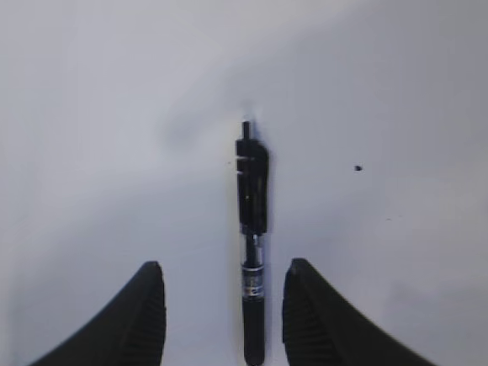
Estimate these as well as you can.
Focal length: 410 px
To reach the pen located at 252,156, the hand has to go right.
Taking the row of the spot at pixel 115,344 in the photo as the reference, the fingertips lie above it.
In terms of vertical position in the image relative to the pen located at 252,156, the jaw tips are further down.
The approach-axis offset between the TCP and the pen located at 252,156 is 0.088 m.
